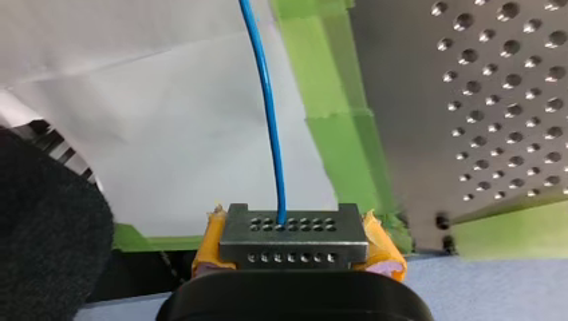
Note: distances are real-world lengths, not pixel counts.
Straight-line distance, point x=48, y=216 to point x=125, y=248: 4.3 in.
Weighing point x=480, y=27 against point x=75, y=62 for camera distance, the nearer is point x=480, y=27.
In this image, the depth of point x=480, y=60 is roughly 8.4 in.
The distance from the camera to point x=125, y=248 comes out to 18.8 in.
